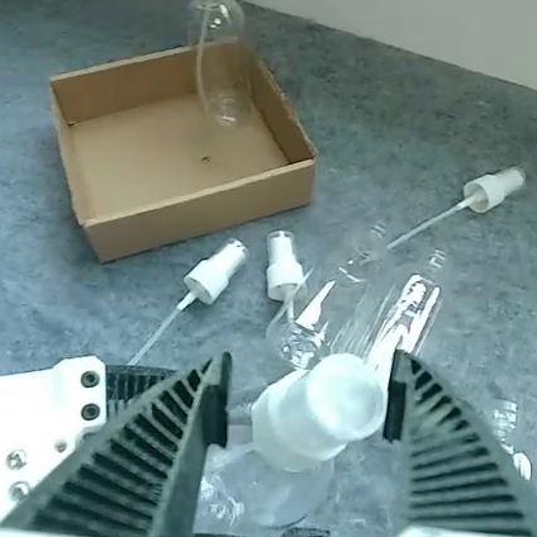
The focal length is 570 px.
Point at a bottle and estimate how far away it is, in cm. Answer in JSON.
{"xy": [215, 31], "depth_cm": 38.9}
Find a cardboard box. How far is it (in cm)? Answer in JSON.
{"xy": [158, 176], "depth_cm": 41.6}
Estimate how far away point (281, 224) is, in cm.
39.1
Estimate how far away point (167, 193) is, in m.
0.407
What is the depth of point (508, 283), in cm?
36.3
